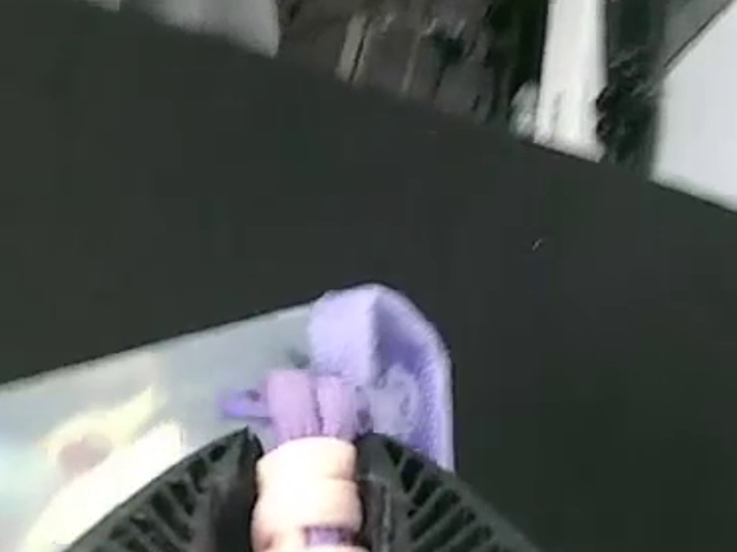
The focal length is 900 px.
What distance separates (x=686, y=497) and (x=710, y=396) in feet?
0.131

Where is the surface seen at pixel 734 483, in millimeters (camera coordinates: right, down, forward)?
(133, 76, 327)

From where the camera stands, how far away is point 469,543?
0.105 metres

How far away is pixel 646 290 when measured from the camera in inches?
13.64

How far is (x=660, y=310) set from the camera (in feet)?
1.131

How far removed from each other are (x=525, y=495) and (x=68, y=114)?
209 millimetres

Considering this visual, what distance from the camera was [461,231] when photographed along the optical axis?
0.340m

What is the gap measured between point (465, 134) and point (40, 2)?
165 millimetres

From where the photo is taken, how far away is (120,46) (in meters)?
0.336

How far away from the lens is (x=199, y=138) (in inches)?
13.00

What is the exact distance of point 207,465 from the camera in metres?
0.121

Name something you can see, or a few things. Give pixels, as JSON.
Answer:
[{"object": "pouch", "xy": [34, 459]}]

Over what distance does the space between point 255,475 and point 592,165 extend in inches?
10.52

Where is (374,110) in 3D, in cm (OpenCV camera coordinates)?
(0.2, -6.4, 35.0)

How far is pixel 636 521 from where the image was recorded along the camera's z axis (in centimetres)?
31.5
